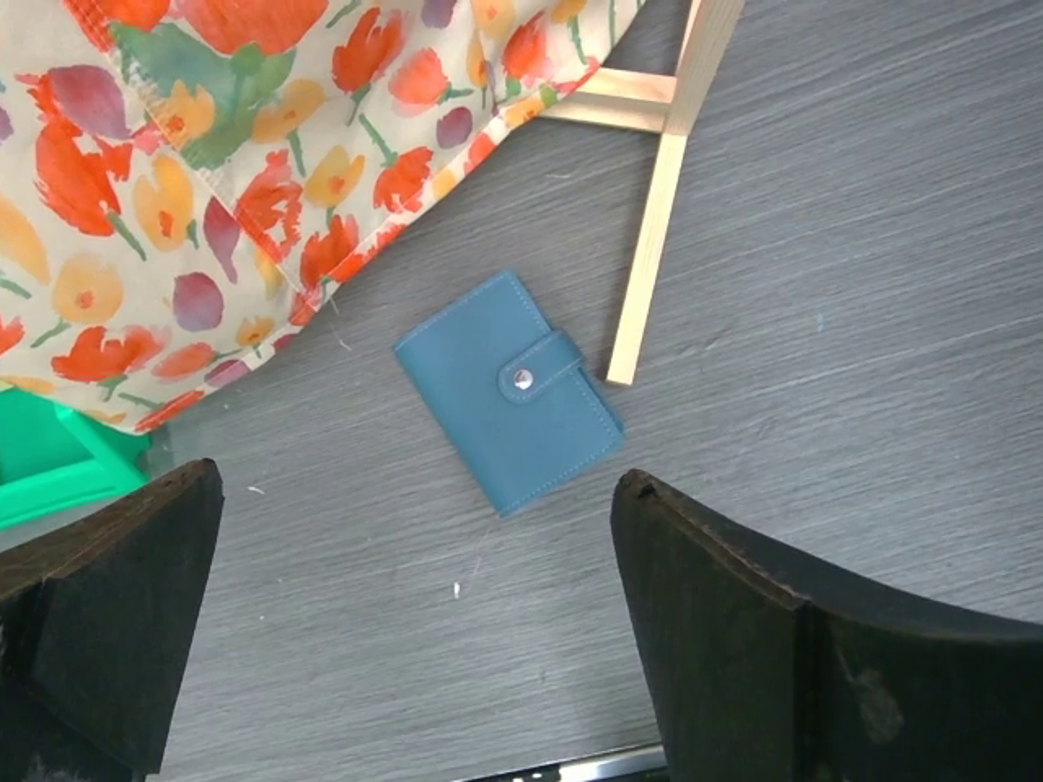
1. For the floral cloth located at (70, 163) to end up at the card holder located at (507, 411), does it shift right or left?
Right
2. with the floral cloth located at (70, 163) as reference, is the card holder located at (507, 411) up or down in the image
Down
3. Is the card holder located at (507, 411) narrow enough to fit between gripper fingers that open to 4 cm? Return a boolean.
False
4. To get the floral cloth located at (70, 163) over to the card holder located at (507, 411), would it have to move closer to the camera or farther from the camera?
Farther
